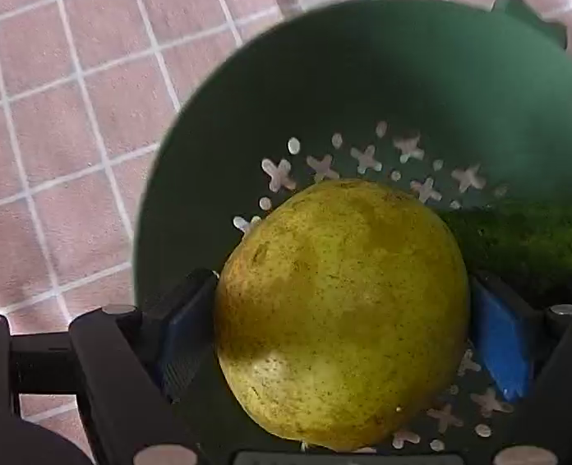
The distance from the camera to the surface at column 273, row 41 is 20.1 centimetres.
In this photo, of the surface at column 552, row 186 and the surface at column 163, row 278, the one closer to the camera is the surface at column 163, row 278.
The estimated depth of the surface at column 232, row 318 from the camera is 13.0 centimetres.
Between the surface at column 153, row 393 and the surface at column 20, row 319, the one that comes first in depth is the surface at column 153, row 393.
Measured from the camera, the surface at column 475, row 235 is 16.2 centimetres away.
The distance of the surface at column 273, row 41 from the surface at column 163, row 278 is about 8.7 centimetres.
